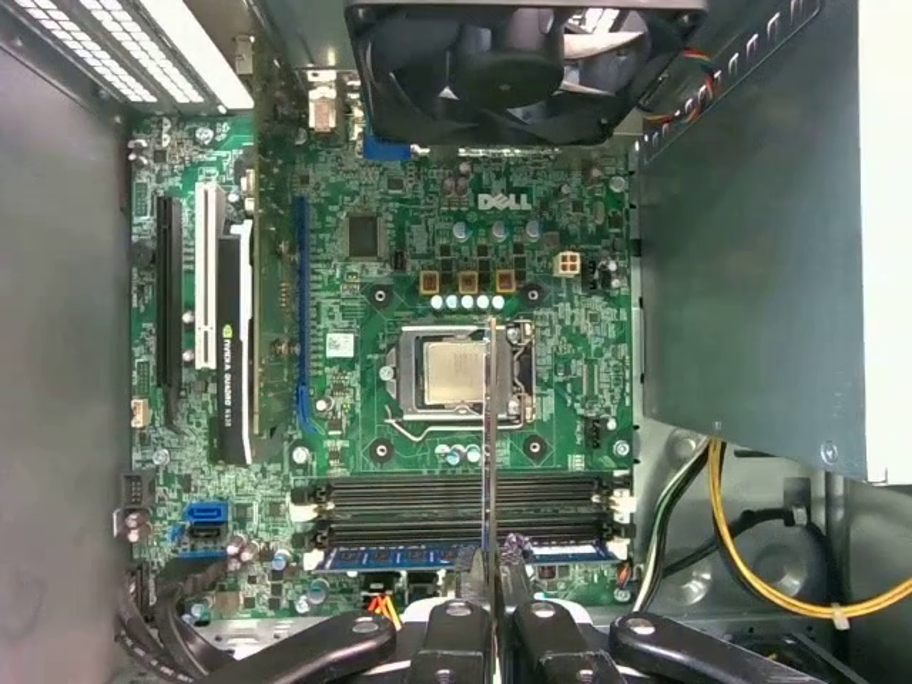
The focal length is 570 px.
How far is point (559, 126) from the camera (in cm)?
22.0
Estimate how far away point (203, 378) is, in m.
0.269
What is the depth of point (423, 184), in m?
0.277
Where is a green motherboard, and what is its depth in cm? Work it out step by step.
Location: (324, 416)
Edge pixels: (133, 336), (630, 343)
Apparent size = √((630 − 133)² + (343 − 336)²) = 497 px
Actual size ≈ 24.1 cm
Distance from the camera = focal length × actual size ÷ apparent size = 570 × 24.1 ÷ 497 = 27.6 cm
